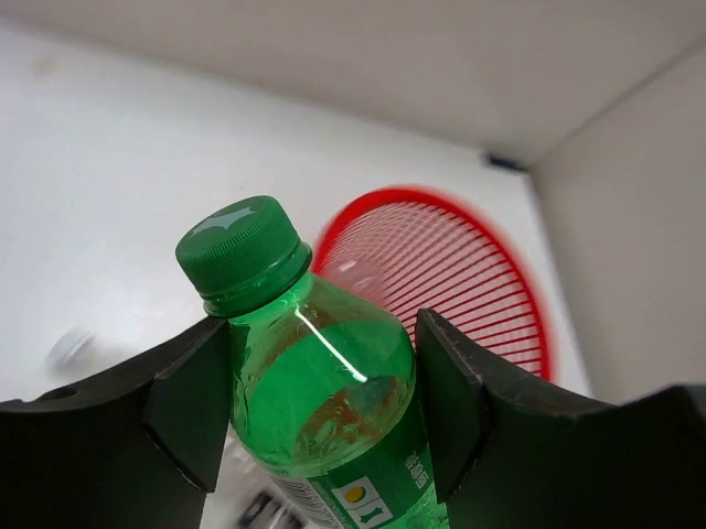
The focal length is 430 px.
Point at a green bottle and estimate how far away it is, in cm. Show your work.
Position in the image: (327, 412)
Edges: (233, 400), (409, 342)
Span in pixels = sqrt((409 - 233)^2 + (400 - 342)^2) = 185 px
Real span: about 5.3 cm
Depth = focal length * real span / span in pixels = 430 * 5.3 / 185 = 12.3 cm
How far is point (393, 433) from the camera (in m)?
0.114
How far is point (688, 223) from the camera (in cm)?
69.7
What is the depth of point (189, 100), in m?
0.567
